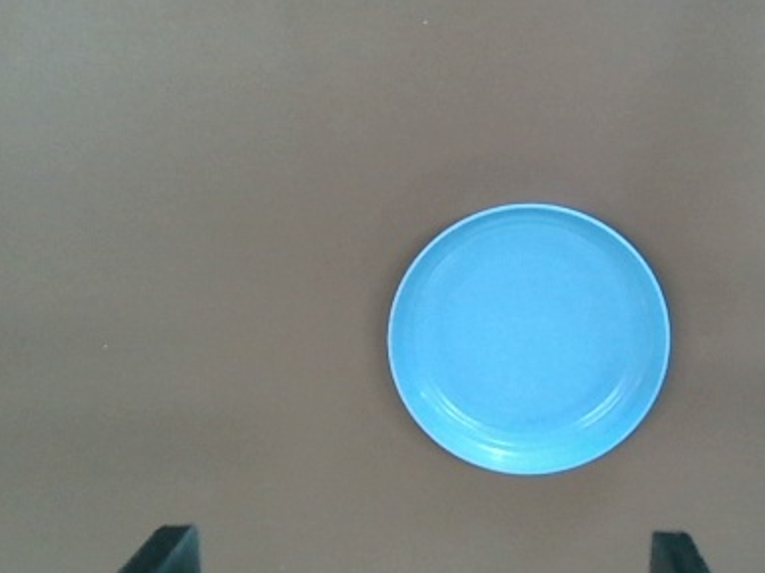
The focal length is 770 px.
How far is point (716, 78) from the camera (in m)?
0.53
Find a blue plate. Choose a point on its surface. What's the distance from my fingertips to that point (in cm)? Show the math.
Where the fingertips would meet: at (432, 550), depth ≈ 16.4 cm
Blue plate: at (528, 316), depth ≈ 55.8 cm
Forward = object depth - fingertip depth = 55.8 - 16.4 = 39.4 cm
Right of the fingertips ≈ 4.4 cm
Down from the fingertips ≈ -2.7 cm
Total distance = √(forward² + right² + down²) = √(39.4² + 4.4² + (-2.7)²) = 39.7 cm
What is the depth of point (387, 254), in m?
0.56
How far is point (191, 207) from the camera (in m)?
0.55
